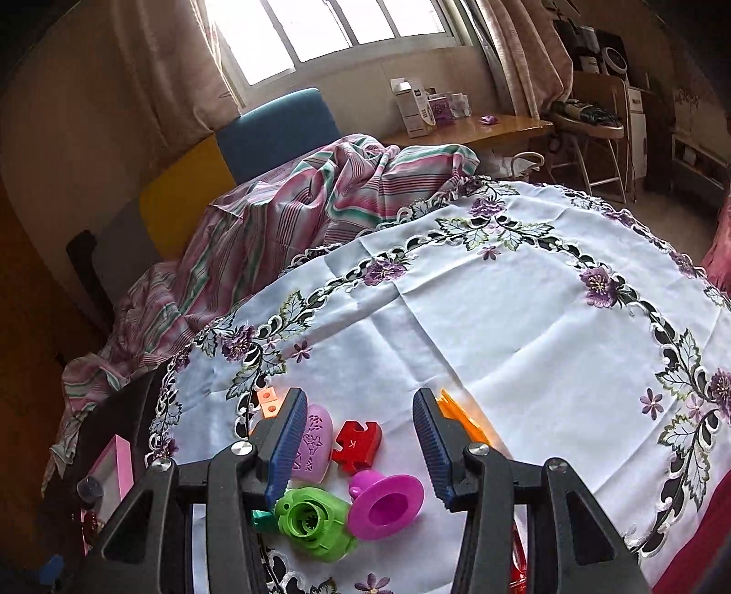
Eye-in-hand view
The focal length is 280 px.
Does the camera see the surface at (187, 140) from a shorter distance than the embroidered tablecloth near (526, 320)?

no

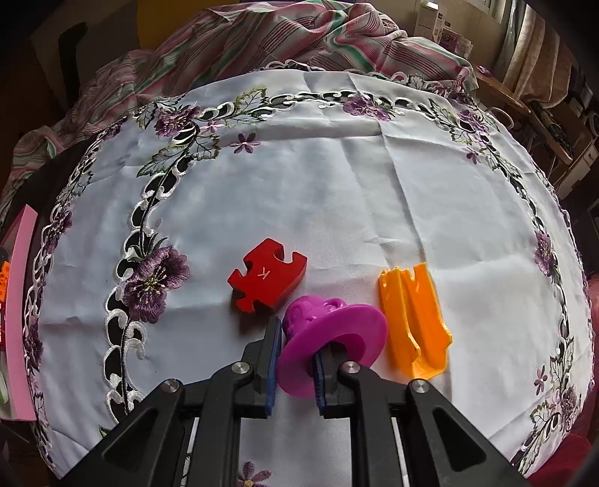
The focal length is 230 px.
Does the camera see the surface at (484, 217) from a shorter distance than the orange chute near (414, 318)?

no

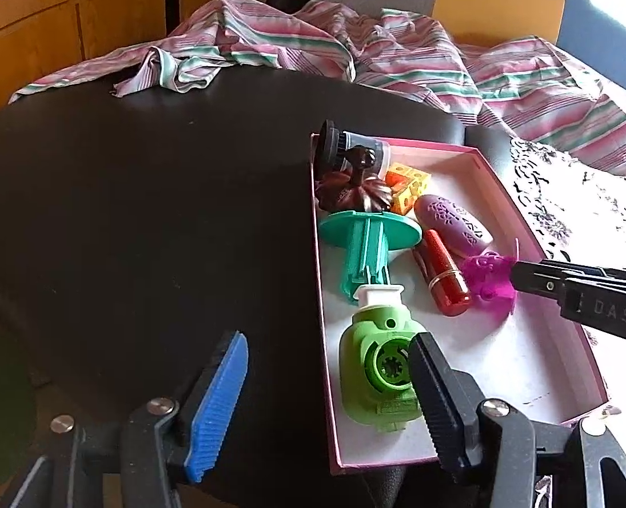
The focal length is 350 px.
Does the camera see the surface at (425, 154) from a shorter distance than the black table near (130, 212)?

no

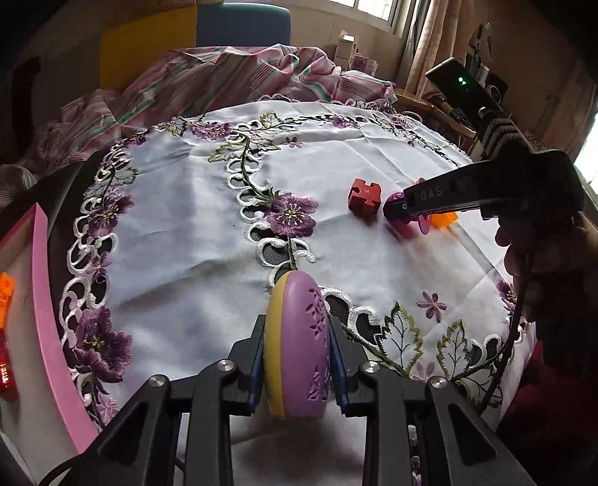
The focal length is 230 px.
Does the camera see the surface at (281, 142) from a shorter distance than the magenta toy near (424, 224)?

no

